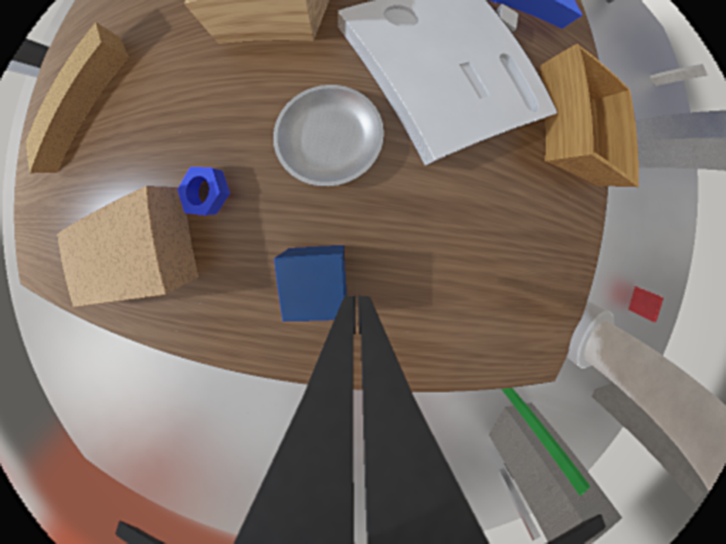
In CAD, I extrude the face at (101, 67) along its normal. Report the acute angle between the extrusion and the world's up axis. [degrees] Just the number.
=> 90
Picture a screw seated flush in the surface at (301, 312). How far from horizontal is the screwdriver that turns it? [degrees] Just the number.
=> 89
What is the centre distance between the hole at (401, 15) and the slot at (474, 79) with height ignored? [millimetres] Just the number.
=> 86
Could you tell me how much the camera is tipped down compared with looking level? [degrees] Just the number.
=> 76
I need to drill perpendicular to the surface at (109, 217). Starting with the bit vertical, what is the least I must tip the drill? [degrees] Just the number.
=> 0
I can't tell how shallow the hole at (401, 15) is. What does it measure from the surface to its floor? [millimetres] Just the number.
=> 7
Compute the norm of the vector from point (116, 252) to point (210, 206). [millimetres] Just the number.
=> 98
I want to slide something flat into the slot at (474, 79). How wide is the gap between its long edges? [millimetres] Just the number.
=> 13
